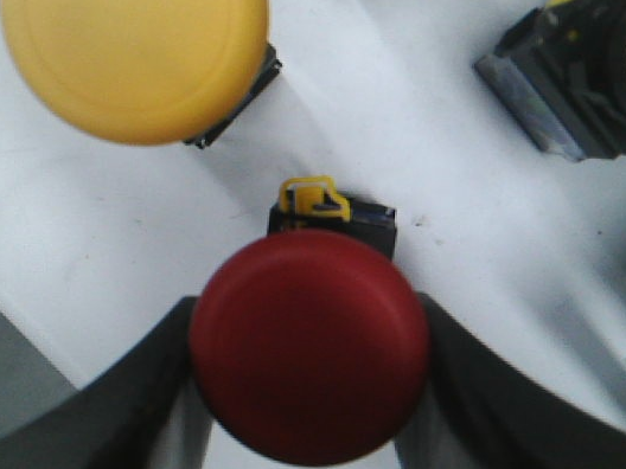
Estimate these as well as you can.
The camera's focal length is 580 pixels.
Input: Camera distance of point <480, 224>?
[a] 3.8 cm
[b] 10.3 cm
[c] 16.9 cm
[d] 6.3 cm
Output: c
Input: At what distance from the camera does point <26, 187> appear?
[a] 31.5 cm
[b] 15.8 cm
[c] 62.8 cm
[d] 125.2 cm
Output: b
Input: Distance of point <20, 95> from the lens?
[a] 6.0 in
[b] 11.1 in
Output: a
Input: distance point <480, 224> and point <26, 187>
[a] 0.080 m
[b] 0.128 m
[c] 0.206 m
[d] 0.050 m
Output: b
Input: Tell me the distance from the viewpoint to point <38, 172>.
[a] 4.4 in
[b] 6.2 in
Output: b
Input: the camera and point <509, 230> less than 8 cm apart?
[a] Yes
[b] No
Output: b
